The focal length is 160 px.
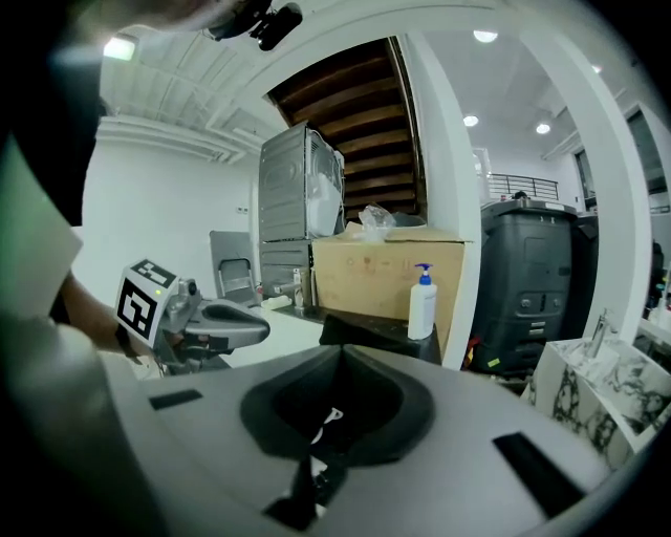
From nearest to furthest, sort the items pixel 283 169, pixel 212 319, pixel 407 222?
pixel 212 319 < pixel 283 169 < pixel 407 222

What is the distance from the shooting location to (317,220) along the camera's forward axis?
0.974 m

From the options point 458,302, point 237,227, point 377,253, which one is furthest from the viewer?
point 237,227

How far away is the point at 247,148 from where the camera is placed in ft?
6.159

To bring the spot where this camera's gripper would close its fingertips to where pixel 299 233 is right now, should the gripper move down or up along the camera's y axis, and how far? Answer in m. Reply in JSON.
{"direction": "up", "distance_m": 0.269}

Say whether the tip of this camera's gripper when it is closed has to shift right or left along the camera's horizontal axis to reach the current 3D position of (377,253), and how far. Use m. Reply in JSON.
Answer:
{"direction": "right", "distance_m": 0.126}

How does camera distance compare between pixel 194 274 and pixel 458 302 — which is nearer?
pixel 458 302

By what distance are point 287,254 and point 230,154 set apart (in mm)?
2271

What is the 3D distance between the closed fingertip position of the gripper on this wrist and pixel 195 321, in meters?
0.168

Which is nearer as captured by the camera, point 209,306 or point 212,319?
point 212,319

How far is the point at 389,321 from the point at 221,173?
3079 millimetres

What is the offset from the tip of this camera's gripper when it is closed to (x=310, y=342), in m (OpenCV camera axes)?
(-0.076, 0.163, 0.318)

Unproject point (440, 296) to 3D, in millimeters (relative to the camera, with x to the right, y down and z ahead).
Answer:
(308, 89, 430)

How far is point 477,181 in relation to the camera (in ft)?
1.600

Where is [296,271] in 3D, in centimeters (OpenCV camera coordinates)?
(-17.4, 1.6, 61.8)

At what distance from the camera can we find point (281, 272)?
3.572ft

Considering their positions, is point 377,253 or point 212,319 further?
point 377,253

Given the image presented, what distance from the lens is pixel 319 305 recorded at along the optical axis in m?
0.669

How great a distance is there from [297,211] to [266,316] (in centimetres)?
67.6

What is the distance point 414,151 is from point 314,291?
6.204 feet

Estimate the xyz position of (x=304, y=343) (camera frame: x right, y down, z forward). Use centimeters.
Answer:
(-10.0, 21.8, 42.0)

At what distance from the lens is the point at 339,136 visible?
153.3 centimetres

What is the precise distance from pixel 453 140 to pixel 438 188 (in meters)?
0.523

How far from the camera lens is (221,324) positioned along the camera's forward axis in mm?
160

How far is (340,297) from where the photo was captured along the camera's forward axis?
60.1cm

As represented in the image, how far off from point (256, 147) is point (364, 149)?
5.305ft

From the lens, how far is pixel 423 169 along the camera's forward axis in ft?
6.668
